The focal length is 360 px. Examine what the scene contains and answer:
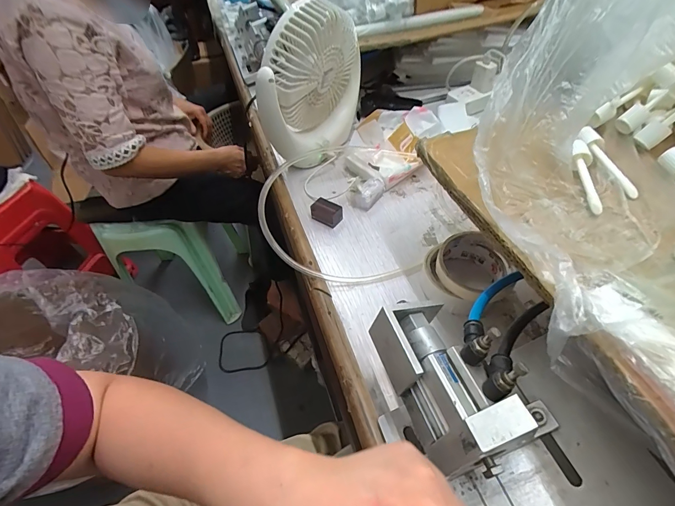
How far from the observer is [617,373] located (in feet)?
0.610

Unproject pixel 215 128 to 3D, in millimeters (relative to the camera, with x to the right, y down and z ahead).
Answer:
(-360, -366, 1047)

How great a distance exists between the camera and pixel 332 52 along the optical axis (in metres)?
0.478

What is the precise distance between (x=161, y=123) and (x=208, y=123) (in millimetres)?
207

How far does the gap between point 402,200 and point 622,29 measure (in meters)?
0.294

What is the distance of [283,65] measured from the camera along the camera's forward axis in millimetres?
460

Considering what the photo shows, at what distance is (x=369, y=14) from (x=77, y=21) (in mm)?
481

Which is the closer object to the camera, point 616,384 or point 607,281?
point 616,384

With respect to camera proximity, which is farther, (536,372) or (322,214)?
(322,214)

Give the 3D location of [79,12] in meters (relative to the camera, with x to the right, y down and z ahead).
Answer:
(-0.421, -0.392, 0.580)

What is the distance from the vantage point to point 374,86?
30.06 inches

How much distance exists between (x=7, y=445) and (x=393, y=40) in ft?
2.282

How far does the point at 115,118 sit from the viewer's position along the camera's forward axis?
64.8 cm

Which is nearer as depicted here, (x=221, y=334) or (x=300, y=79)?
(x=300, y=79)

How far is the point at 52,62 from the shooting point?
567mm

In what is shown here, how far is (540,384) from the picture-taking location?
0.274 meters

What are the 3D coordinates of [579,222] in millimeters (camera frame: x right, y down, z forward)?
(178, -22, 261)

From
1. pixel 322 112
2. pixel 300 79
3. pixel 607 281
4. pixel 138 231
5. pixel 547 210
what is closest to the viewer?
pixel 607 281

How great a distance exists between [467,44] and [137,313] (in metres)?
0.877

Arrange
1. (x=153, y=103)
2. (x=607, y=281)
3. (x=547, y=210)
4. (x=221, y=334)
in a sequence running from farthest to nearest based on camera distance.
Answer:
1. (x=221, y=334)
2. (x=153, y=103)
3. (x=547, y=210)
4. (x=607, y=281)

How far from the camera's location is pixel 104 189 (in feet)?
2.697

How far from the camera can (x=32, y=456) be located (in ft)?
0.672

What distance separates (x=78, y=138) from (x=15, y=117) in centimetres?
197.0
